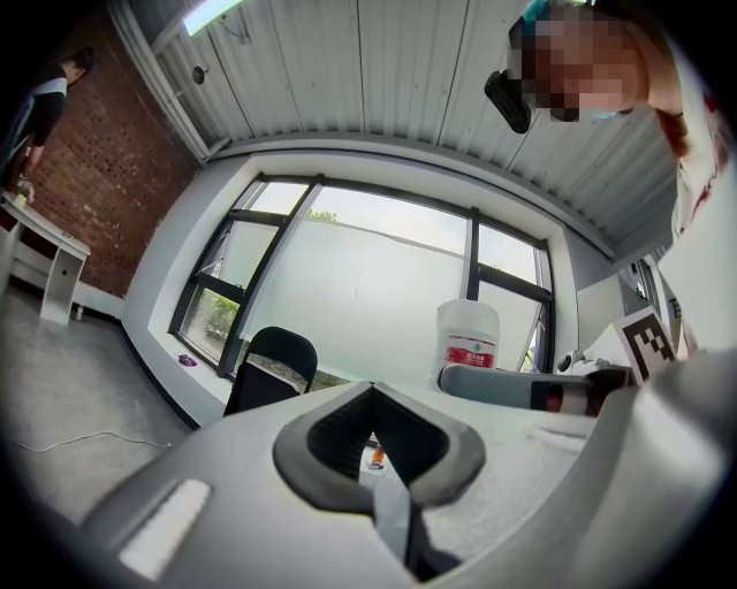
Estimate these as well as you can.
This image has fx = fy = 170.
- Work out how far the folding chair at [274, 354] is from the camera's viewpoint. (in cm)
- approximately 85cm
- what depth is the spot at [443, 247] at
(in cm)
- approximately 140cm
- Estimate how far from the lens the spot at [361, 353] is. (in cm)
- approximately 119cm
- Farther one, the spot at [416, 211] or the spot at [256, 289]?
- the spot at [416, 211]
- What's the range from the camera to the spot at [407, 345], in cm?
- approximately 120cm
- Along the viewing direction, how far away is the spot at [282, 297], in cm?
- approximately 133cm
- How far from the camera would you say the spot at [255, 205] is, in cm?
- approximately 171cm
